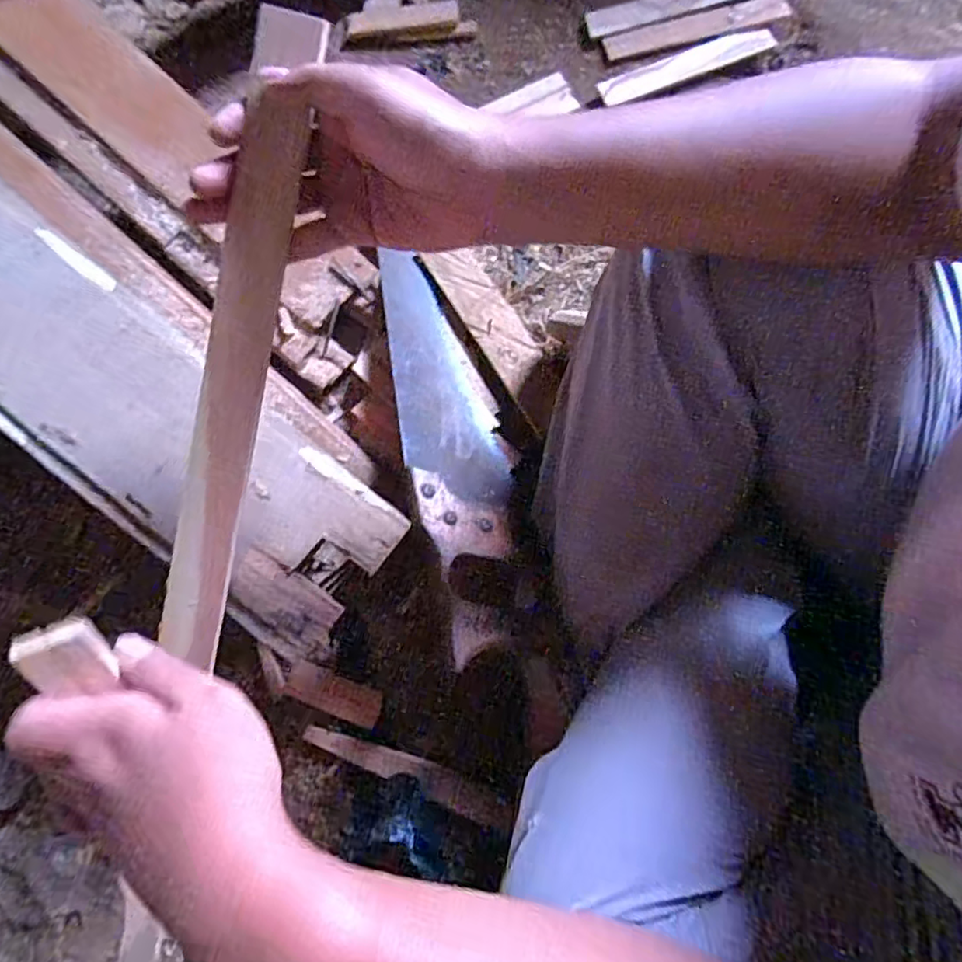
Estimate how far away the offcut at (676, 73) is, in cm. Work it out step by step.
Opposite edges: (600, 100), (775, 37)
True size ≈ 22.1 cm
Size in the image = √((775 − 600)² + (100 − 37)²) = 186 px
Focal length ≈ 590 px
Distance from the camera = focal length × true size / size in the image = 590 × 22.1 / 186 = 70.1 cm
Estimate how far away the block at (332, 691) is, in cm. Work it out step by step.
Opposite edges: (285, 673), (379, 715)
True size ≈ 9.8 cm
Size in the image = √((379 − 285)² + (715 − 673)²) = 103 px
Distance from the camera = focal length × true size / size in the image = 590 × 9.8 / 103 = 56.1 cm
